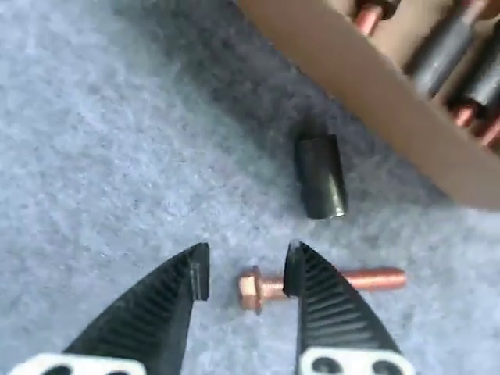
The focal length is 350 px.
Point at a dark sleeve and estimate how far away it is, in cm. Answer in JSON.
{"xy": [320, 176], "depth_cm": 15.2}
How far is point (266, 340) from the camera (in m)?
0.158
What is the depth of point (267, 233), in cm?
15.9
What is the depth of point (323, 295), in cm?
9.8
